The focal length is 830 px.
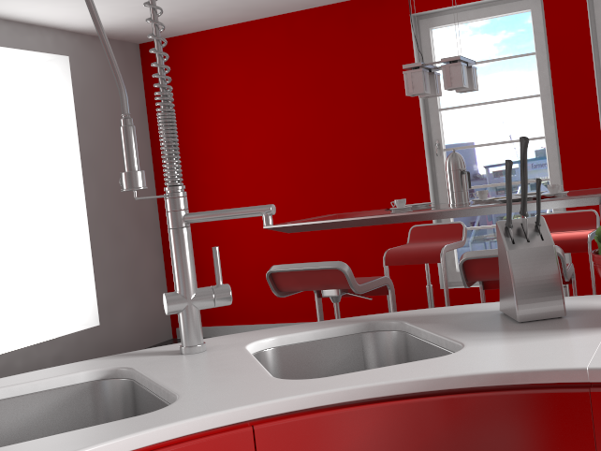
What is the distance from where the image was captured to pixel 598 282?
5.75 metres

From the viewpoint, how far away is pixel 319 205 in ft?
21.9

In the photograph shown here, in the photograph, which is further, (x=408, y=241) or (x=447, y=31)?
(x=447, y=31)

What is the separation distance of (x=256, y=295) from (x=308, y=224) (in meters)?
2.96

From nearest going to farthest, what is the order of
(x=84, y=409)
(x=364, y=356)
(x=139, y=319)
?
1. (x=84, y=409)
2. (x=364, y=356)
3. (x=139, y=319)

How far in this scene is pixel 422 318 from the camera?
163 cm

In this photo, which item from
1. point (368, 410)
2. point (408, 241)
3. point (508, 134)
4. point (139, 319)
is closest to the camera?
point (368, 410)

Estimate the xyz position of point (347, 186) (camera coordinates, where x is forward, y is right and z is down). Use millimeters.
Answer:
(6556, 375, -308)

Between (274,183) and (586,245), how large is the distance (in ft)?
9.78

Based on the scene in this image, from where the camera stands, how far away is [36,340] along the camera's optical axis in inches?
245

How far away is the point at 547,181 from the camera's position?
596 cm

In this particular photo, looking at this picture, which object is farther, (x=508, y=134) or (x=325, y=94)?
(x=325, y=94)

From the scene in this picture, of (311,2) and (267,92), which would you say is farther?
(267,92)

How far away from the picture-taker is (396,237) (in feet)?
21.0

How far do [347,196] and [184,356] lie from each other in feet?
16.6

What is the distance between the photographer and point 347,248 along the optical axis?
6.60m

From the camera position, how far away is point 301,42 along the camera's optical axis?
6624 mm

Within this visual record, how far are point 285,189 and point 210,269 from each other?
1005 millimetres

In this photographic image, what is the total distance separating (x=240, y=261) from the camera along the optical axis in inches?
278

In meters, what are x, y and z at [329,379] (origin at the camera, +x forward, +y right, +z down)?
(1.21, 0.04, 0.22)

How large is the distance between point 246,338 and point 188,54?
5768 mm

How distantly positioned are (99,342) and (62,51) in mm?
2264

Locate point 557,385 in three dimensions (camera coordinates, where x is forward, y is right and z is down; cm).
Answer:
(112, 35, 22)
